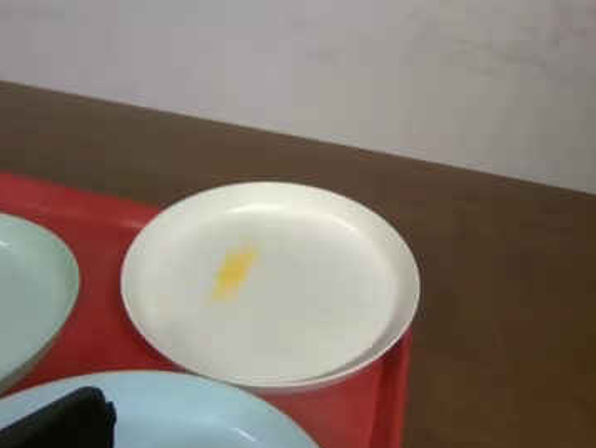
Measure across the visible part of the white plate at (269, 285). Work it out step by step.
Real size ≈ 18.4 cm
Opposite edges: (133, 244), (408, 325)
Apparent size = sqrt((408 - 133)^2 + (325 - 244)^2) = 287 px
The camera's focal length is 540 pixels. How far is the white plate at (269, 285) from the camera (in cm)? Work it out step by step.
Distance = focal length * real size / apparent size = 540 * 18.4 / 287 = 34.6 cm
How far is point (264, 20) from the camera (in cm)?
56.5
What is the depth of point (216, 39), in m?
0.579
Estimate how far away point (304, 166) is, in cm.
55.9
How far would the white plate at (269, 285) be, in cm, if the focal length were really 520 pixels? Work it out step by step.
Distance = focal length * real size / apparent size = 520 * 18.4 / 287 = 33.3 cm
